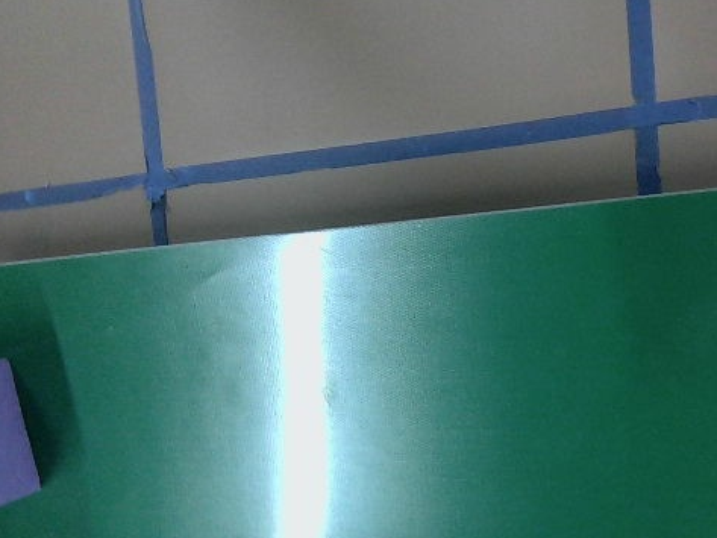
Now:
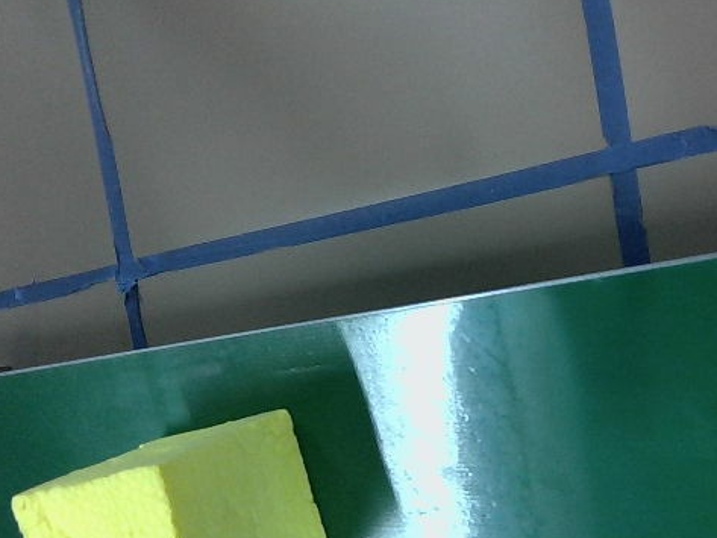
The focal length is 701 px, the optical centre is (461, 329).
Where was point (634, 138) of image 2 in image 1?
[658, 99]
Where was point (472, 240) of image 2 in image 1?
[506, 176]
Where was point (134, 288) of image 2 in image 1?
[162, 198]
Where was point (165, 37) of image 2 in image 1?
out of view
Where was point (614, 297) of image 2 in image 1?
[663, 215]
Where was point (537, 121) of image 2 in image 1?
[575, 77]
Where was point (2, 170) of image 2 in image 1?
[24, 70]
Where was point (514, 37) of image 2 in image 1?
[562, 1]
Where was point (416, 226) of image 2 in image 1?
[455, 160]
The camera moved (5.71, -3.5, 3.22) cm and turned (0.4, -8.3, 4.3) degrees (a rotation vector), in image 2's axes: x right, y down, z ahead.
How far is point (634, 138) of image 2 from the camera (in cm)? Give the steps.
Match in image 1: (658, 99)
Lens distortion: small
With the camera's turn undone = (658, 99) rotated by (-0.4, 8.3, -4.3) degrees = (753, 74)
Disparity in x = 753 - 634 = 119 px
Pixels from centre = 753 - 461 = 292 px
Depth = (focal length × move right - pixels from centre × move ahead) / disparity = (701 × 5.71 - 292 × 3.22) / 119 = (4002.71 - 940.24) / 119 = 3062.47 / 119 = 25.7 cm
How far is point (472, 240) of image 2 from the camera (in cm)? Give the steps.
Match in image 1: (506, 176)
Lens distortion: small
With the camera's turn undone = (506, 176) rotated by (-0.4, 8.3, -4.3) degrees = (598, 171)
Disparity in x = 598 - 472 = 126 px
Pixels from centre = 598 - 461 = 137 px
Depth = (focal length × move right - pixels from centre × move ahead) / disparity = (701 × 5.71 - 137 × 3.22) / 126 = (4002.71 - 441.14) / 126 = 3561.57 / 126 = 28.3 cm
